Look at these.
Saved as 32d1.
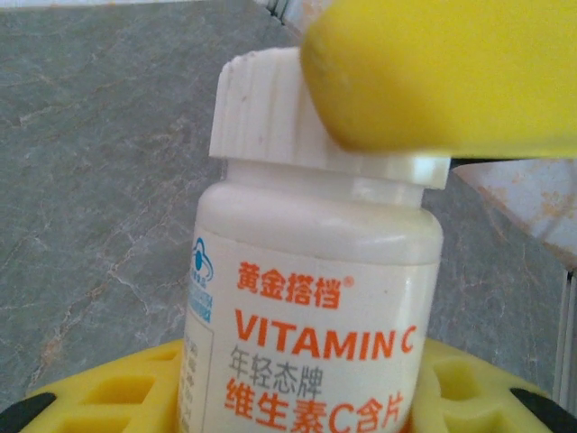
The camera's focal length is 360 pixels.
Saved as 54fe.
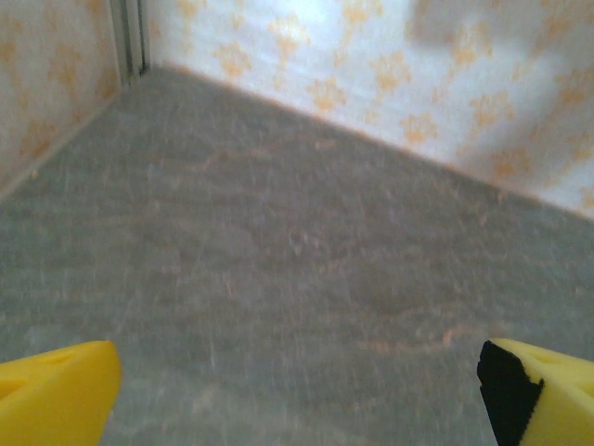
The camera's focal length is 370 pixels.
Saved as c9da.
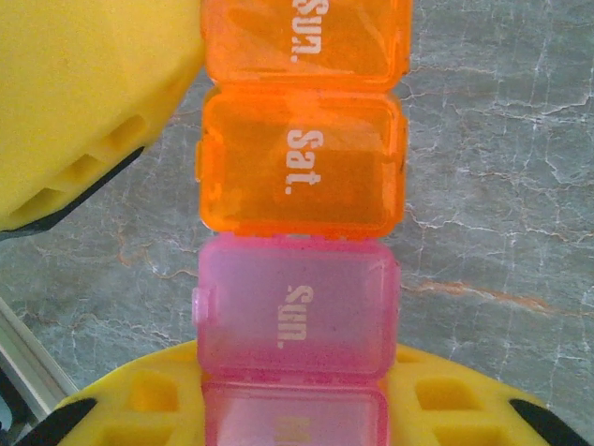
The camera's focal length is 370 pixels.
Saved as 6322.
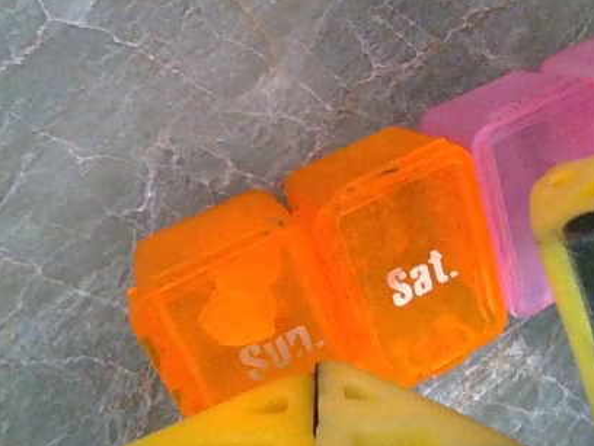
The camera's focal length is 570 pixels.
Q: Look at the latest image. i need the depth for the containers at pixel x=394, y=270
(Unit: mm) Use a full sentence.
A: The containers at pixel x=394, y=270 sit 93 millimeters from the camera.
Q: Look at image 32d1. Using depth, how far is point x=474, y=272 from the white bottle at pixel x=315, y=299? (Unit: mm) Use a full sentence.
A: The vector from point x=474, y=272 to the white bottle at pixel x=315, y=299 has a length of 463 millimeters.
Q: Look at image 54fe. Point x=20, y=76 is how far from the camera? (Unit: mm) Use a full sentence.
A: The distance between the lens and point x=20, y=76 is 380 millimeters.
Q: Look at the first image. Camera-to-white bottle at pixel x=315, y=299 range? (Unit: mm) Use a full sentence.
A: The white bottle at pixel x=315, y=299 appears at a camera distance of 51 millimeters.
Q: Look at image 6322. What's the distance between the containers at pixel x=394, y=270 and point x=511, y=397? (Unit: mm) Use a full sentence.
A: Measured in 3D, the distance from the containers at pixel x=394, y=270 to point x=511, y=397 is 54 millimeters.
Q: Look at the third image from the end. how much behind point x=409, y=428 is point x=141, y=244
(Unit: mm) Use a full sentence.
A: Relative to point x=409, y=428, point x=141, y=244 is further back by 47 millimeters.
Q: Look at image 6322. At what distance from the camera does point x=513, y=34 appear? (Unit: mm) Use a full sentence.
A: The scene depth at point x=513, y=34 is 123 millimeters.
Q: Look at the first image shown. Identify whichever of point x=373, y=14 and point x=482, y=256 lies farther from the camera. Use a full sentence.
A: Ranking point x=373, y=14 and point x=482, y=256 by depth, the farther comes out as point x=482, y=256.
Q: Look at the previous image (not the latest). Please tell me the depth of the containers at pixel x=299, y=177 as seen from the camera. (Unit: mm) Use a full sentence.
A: The camera's distance to the containers at pixel x=299, y=177 comes out to 71 millimeters.
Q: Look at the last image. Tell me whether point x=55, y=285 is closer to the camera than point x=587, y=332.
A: No.
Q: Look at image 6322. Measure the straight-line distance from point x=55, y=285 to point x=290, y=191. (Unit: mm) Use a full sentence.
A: The distance separating point x=55, y=285 and point x=290, y=191 is roughly 46 millimeters.
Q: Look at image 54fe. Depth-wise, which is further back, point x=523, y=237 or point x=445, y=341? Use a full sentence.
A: Between point x=445, y=341 and point x=523, y=237, the one that lies farther from the camera is point x=523, y=237.
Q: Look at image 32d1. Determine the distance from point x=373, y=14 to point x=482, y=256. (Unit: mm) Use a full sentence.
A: Point x=482, y=256 lies at a distance from point x=373, y=14 of about 513 millimeters.
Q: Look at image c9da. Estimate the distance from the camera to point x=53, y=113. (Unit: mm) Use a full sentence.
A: The z-distance from the camera to point x=53, y=113 is 70 millimeters.
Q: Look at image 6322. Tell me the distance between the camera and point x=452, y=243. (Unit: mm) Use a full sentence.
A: Looking through the camera, point x=452, y=243 is about 94 millimeters away.
